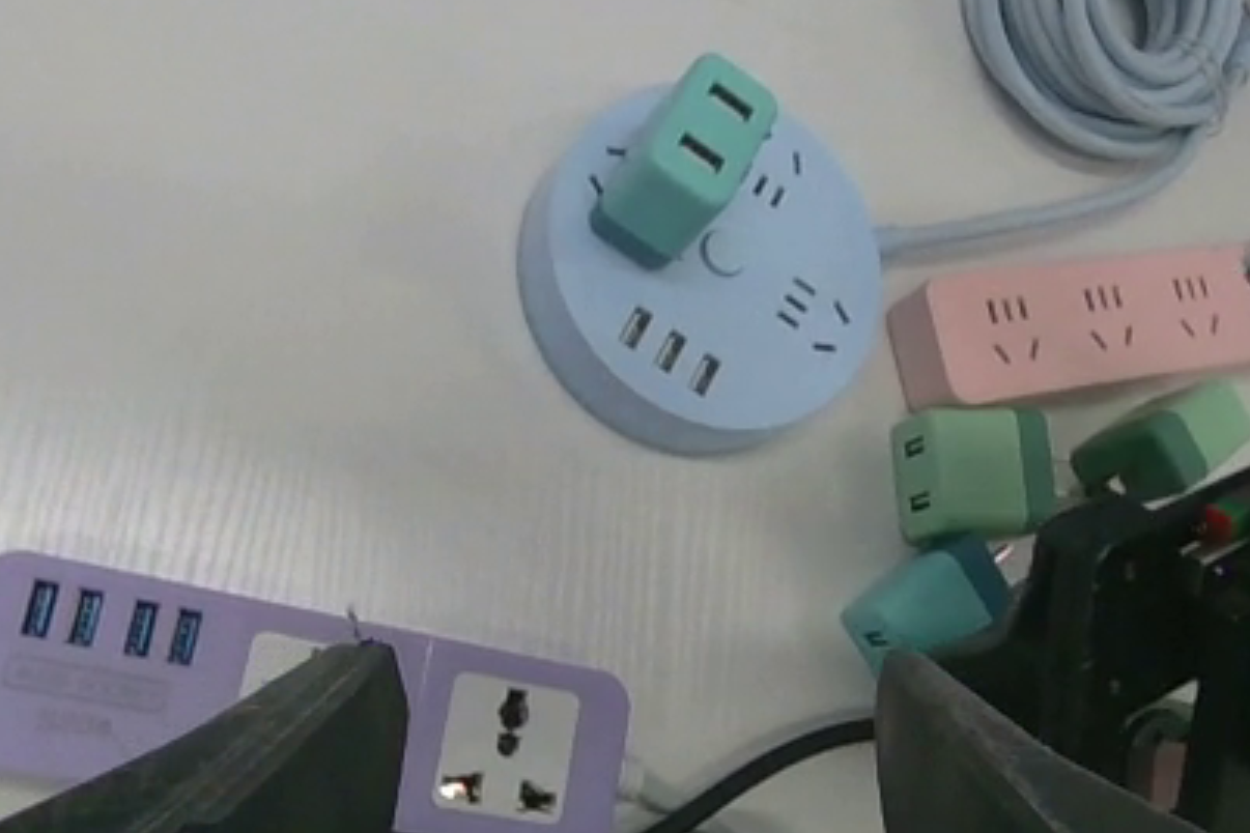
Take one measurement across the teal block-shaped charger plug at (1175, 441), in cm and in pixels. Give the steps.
Physical span ≈ 5.8 cm
Opposite edges: (1091, 489), (1243, 403)
Span in the image = sqrt((1243 - 1091)^2 + (489 - 403)^2) = 175 px
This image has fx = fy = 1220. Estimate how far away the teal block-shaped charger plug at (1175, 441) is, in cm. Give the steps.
Distance = focal length * physical span / span in the image = 1220 * 5.8 / 175 = 40.4 cm
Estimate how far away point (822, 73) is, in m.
0.416
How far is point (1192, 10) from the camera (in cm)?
44.0
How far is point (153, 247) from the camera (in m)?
0.321
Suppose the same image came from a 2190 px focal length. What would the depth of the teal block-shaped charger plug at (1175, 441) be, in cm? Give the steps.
Distance = focal length * physical span / span in the image = 2190 * 5.8 / 175 = 72.6 cm
